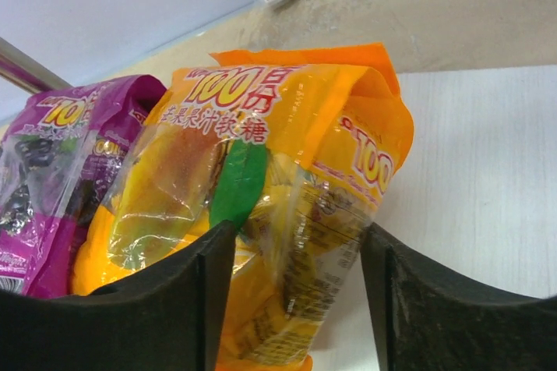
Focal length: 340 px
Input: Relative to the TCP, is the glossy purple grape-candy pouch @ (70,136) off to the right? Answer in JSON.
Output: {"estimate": false}
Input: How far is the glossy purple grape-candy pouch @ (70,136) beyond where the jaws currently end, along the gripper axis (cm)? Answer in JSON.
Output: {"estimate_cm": 7.1}
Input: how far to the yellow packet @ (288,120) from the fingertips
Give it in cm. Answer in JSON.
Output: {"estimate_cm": 4.8}
